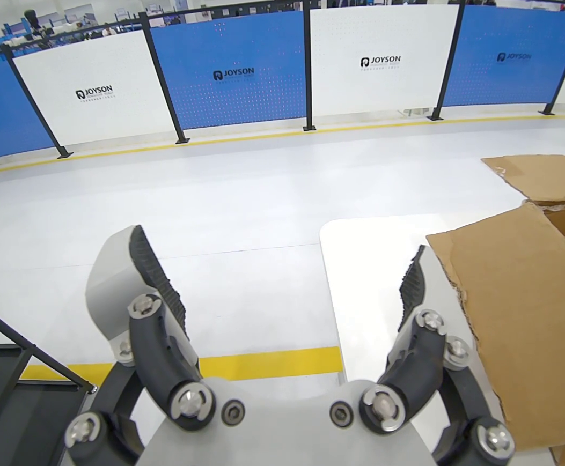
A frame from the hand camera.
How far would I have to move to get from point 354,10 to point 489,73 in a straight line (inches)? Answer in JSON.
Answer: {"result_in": 59.5}
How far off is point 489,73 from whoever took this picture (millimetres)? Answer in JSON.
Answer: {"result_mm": 2392}
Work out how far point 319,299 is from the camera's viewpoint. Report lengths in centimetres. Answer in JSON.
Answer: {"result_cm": 119.1}
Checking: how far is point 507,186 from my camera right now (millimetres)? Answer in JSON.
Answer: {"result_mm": 1706}
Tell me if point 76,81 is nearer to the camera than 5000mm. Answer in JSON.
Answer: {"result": true}
